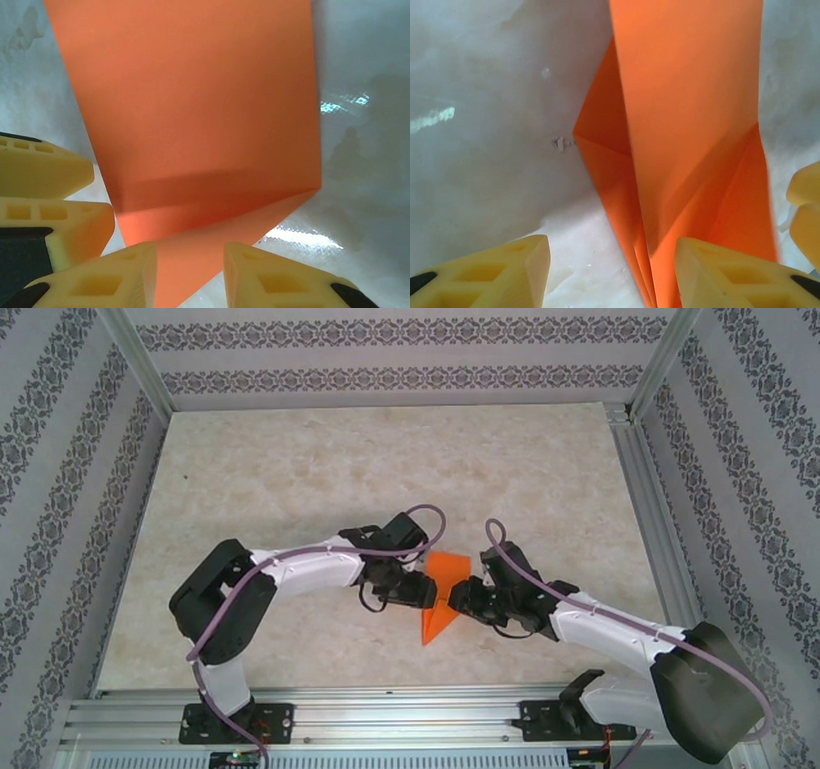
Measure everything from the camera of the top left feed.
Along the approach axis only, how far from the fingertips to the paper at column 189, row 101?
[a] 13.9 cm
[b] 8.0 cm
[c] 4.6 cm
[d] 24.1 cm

[c]

